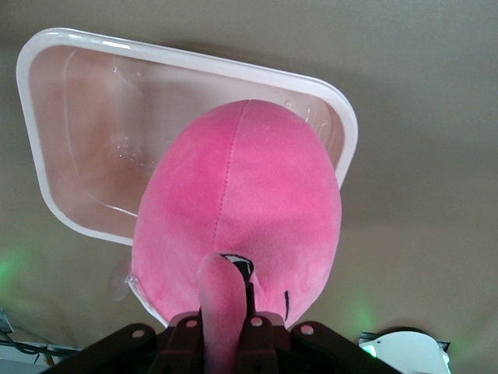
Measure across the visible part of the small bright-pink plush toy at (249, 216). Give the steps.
True span: about 14.8 cm
Edge pixels: (149, 303), (325, 151)
Span in pixels = sqrt((325 - 149)^2 + (303 - 151)^2) = 233 px
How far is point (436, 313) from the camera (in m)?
0.593
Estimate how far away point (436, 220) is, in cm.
48.4
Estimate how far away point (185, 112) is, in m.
0.431
